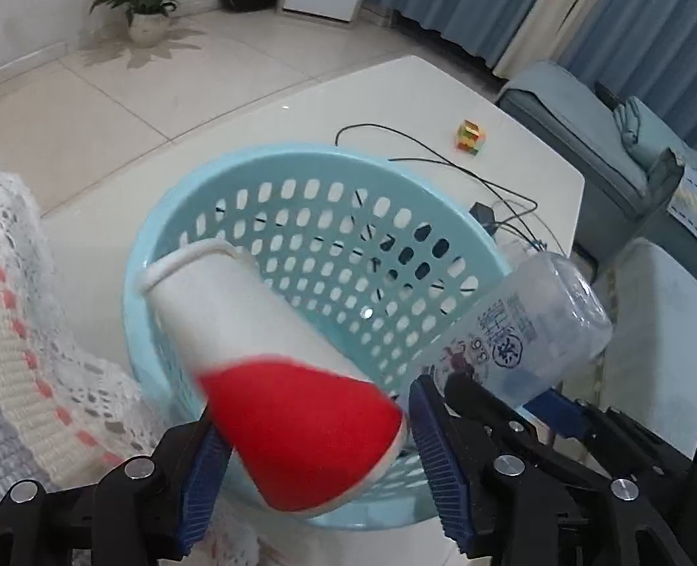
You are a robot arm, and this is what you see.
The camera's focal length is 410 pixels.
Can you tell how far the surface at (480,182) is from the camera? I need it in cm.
Around 83.3 centimeters.
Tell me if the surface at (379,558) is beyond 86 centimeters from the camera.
No.
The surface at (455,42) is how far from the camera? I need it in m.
Around 2.253 meters.
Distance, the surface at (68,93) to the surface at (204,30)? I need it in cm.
Around 82.5 centimeters.
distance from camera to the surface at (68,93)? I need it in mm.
Around 1138 millimeters.
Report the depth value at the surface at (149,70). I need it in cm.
Around 134.6 centimeters.
